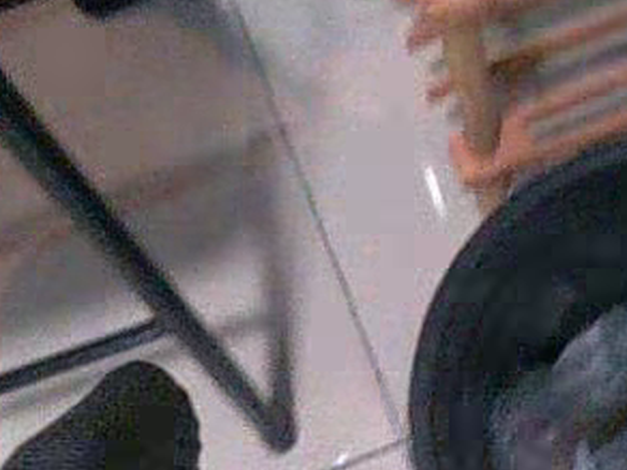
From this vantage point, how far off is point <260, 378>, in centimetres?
approx. 67.0 centimetres

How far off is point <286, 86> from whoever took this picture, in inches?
approx. 29.3 inches

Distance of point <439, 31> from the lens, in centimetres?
approx. 43.3 centimetres

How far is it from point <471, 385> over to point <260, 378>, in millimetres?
approx. 237 millimetres

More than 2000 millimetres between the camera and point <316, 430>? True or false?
false

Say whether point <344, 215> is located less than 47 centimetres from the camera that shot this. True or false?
false

